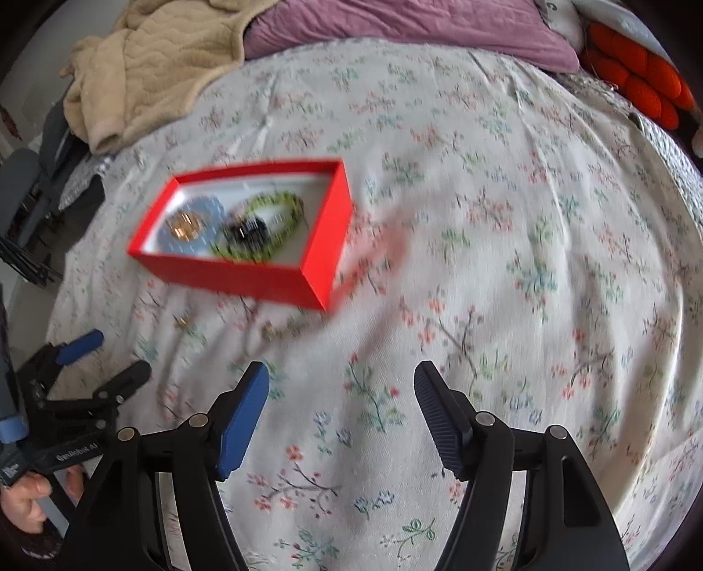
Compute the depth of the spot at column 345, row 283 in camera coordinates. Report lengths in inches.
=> 8 inches
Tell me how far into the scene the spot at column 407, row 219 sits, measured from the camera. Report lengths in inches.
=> 9 inches
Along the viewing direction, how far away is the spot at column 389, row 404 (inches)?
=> 6 inches
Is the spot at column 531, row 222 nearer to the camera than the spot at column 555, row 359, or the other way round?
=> the spot at column 555, row 359
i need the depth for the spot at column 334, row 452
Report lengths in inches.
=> 6 inches
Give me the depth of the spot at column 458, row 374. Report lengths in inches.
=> 6 inches
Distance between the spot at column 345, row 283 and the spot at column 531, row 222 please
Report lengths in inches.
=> 7 inches
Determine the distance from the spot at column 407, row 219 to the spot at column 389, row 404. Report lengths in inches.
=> 6 inches
